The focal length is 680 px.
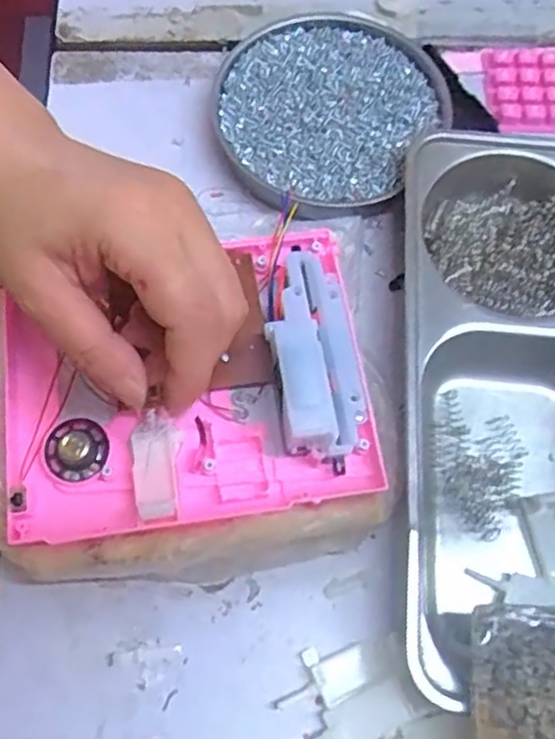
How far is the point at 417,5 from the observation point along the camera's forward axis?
44.0cm

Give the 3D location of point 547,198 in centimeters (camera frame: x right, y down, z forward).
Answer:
(14.6, -9.3, 37.3)

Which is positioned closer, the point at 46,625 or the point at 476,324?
the point at 46,625

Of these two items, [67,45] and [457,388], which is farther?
[67,45]

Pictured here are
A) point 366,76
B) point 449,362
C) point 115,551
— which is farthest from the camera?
point 366,76

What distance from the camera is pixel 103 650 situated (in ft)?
1.013

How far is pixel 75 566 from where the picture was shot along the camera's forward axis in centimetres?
28.5

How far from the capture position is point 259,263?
13.24 inches

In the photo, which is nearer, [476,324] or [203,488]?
[203,488]

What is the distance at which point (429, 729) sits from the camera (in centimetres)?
29.3

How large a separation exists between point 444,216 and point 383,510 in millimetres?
171

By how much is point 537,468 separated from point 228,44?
1.028 ft

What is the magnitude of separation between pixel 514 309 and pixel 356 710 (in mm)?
206

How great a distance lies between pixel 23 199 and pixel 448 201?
0.775 feet

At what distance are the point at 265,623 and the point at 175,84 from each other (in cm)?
32.1

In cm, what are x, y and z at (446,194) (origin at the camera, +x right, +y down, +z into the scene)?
(9.4, -9.8, 38.1)

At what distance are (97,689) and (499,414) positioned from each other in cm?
23.2

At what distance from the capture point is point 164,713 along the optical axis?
0.304 m

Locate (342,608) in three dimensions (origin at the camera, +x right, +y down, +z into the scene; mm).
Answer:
(30, 110, 322)

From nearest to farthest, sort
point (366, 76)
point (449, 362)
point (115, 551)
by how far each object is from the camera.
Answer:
point (115, 551) < point (449, 362) < point (366, 76)

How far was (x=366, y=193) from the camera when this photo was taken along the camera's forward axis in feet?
1.256

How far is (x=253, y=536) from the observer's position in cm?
29.4

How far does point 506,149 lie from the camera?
0.377 m
